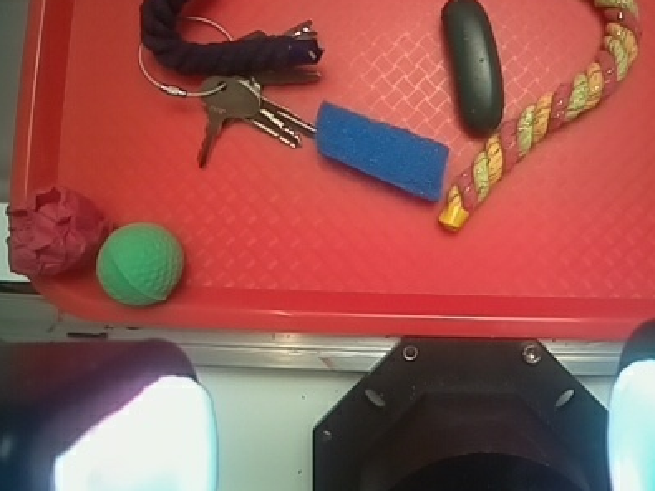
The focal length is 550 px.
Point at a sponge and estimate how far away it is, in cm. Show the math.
Position in the image: (382, 148)
Edge pixels: (315, 128), (445, 176)
Size in pixels = sqrt((445 - 315)**2 + (176 - 128)**2) = 139 px
Real size ~ 7.1 cm
Distance = focal length * real size / size in pixels = 550 * 7.1 / 139 = 28.1 cm
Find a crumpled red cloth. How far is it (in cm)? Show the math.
Position in the image: (53, 233)
Edge pixels: (8, 256), (100, 210)
Size in pixels = sqrt((100 - 8)**2 + (256 - 210)**2) = 103 px
Real size ~ 4.9 cm
Distance = focal length * real size / size in pixels = 550 * 4.9 / 103 = 26.2 cm
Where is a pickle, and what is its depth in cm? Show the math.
Position in the image: (470, 60)
Edge pixels: (452, 70), (499, 61)
Size in pixels = sqrt((499 - 452)**2 + (70 - 61)**2) = 48 px
Real size ~ 2.4 cm
Distance = focal length * real size / size in pixels = 550 * 2.4 / 48 = 27.5 cm
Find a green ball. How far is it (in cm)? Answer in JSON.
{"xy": [141, 264], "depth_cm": 26.4}
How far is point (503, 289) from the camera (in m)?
0.288
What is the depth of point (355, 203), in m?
0.292
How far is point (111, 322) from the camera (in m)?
0.284
